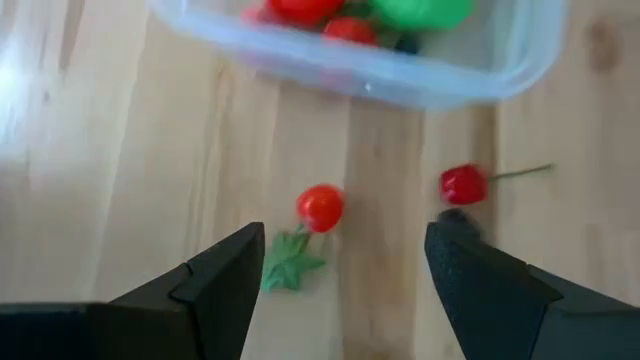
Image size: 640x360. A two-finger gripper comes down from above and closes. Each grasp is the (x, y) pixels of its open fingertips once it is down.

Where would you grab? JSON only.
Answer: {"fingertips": [[420, 177], [493, 198]]}

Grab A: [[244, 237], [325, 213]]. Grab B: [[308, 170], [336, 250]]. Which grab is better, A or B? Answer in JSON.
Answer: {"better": "B", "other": "finger_hits_object"}

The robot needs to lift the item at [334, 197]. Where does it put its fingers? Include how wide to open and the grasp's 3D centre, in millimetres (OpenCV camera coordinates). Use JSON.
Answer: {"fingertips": [[282, 222], [362, 197]], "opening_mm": 47, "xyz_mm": [0, 15, 183]}

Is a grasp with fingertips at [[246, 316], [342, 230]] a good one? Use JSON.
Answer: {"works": false, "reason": "blocked"}

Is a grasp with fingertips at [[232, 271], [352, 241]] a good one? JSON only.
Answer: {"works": false, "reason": "blocked"}

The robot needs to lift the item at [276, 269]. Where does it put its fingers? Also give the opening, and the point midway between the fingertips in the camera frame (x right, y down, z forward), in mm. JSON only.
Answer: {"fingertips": [[231, 281], [355, 249]], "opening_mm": 71, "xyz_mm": [-16, 46, 179]}

